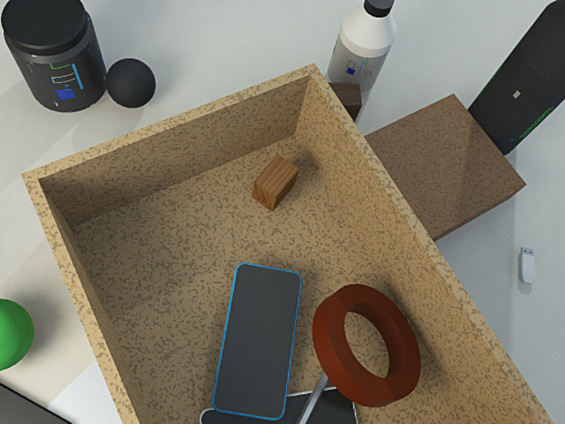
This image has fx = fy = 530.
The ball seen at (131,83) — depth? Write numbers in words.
twenty-three inches
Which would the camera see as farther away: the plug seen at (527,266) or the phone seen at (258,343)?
the plug
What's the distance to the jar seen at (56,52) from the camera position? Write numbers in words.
twenty-one inches
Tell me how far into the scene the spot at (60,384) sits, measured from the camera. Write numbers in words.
twenty inches
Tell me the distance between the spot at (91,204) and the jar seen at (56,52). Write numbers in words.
six inches
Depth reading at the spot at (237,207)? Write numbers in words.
twenty-four inches
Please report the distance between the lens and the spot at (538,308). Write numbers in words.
twenty-four inches
